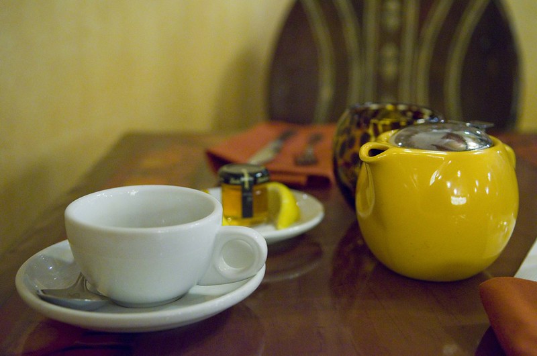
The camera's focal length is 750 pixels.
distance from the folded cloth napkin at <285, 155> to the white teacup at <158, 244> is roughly forty-six centimetres
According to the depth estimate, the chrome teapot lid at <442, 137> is fifty-six centimetres from the camera.
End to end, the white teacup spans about thirteen centimetres.
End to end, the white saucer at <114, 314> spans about fifteen centimetres.
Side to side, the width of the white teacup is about eight centimetres.
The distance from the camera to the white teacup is forty-eight centimetres.
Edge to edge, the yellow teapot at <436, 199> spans twelve centimetres.
